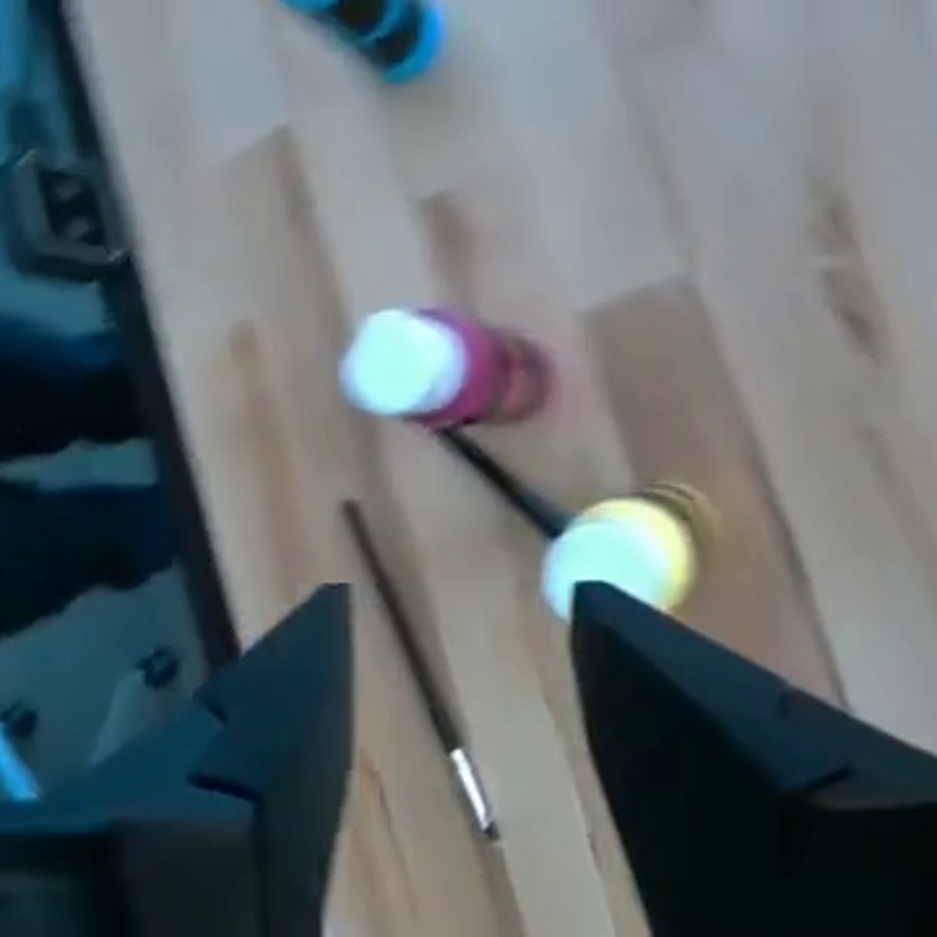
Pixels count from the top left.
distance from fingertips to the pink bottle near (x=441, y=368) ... 12.0 cm
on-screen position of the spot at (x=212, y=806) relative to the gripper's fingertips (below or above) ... below
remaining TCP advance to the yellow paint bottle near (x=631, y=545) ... 8.3 cm
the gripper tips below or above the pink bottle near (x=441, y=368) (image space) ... below
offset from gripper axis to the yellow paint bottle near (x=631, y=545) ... right: 4.4 cm and down: 3.0 cm
